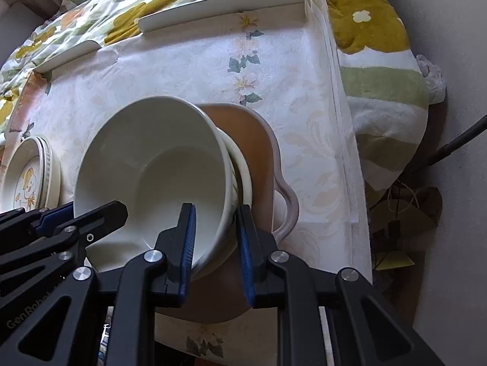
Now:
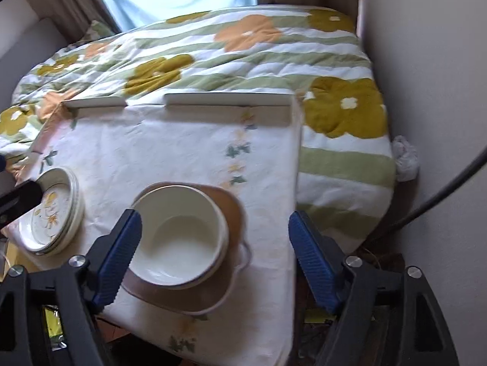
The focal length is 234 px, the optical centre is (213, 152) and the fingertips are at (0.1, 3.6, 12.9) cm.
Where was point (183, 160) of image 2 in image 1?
[171, 88]
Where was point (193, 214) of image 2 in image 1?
[187, 143]
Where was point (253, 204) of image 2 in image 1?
[279, 128]
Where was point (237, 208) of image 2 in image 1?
[257, 131]
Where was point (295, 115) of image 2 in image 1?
[314, 4]
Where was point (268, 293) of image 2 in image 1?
[321, 260]
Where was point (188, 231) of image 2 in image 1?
[184, 173]
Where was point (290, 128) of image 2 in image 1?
[308, 26]
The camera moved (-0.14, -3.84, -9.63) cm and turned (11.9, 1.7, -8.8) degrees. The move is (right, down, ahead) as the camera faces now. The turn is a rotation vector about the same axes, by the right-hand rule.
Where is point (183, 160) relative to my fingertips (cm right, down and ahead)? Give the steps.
Same point in image 1: (171, 88)
Lens distortion: too large to triangulate
Depth ~ 36.5 cm
Right of the camera = (x - centre x) * depth / focal length = (183 - 213) * 36.5 / 234 = -4.7 cm
Down from the camera = (y - centre y) * depth / focal length = (160 - 152) * 36.5 / 234 = 1.2 cm
Offset = (right, down, depth) - fingertips = (-4.7, 1.2, 36.5) - (0.1, 3.6, 12.9) = (-4.8, -2.4, 23.6) cm
Would closing now pinch that exact spot? no
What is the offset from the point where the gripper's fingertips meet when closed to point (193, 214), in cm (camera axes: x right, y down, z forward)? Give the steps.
Same point in image 1: (187, 143)
Lens distortion: too large to triangulate
Depth ~ 25.9 cm
Right of the camera ~ -2.3 cm
Down from the camera ~ 7.1 cm
Offset = (right, down, depth) - fingertips = (-2.3, 7.1, 25.9) - (0.1, 3.6, 12.9) = (-2.4, 3.5, 13.0) cm
Would closing now pinch that exact spot? no
